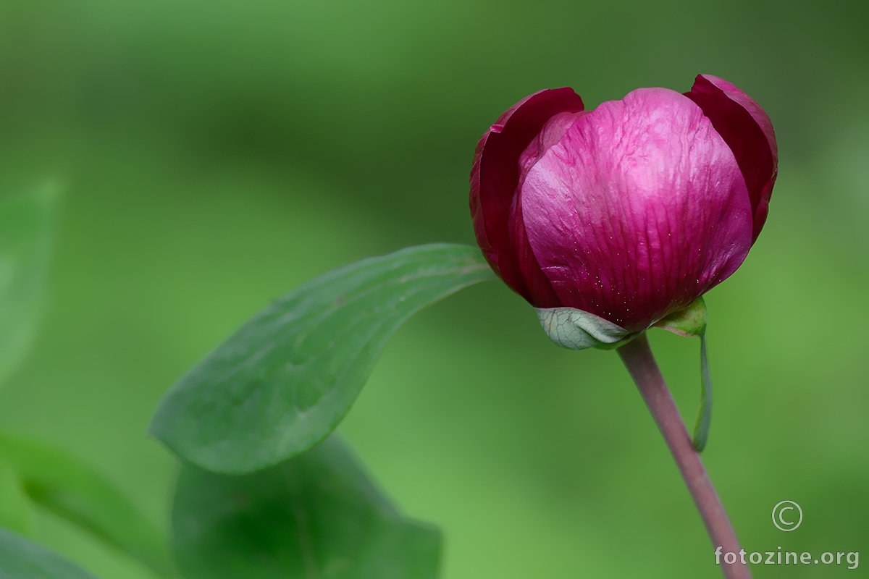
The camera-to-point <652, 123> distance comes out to 10 inches.
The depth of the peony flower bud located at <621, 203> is 10 inches.
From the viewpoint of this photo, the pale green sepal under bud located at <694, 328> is 10 inches away.
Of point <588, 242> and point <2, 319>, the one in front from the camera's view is point <588, 242>.
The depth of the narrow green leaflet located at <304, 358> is 11 inches.
